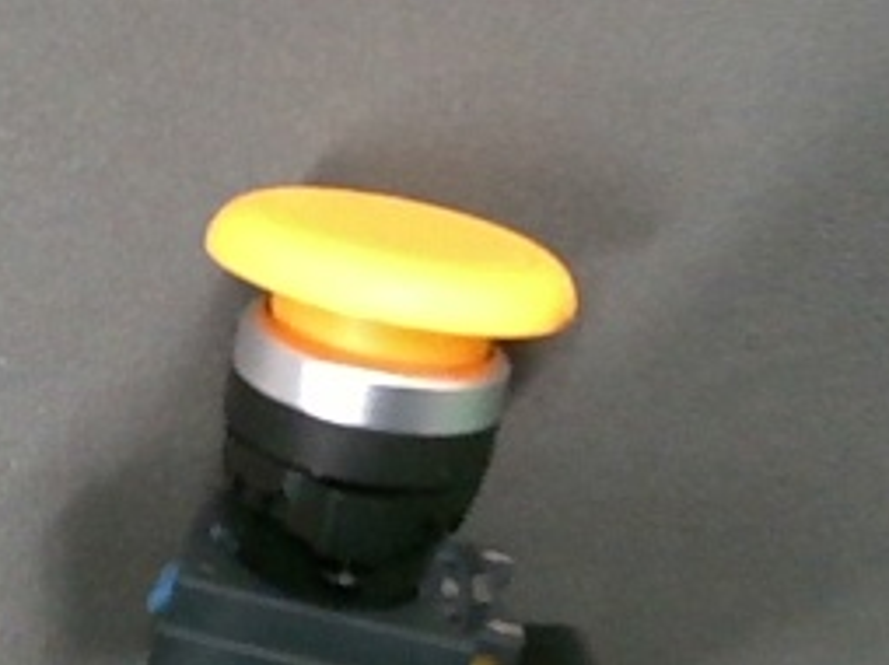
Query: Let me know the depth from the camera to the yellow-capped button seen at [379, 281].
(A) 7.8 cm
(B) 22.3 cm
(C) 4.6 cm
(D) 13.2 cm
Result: D
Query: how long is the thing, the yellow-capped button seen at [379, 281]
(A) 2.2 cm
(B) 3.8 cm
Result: B
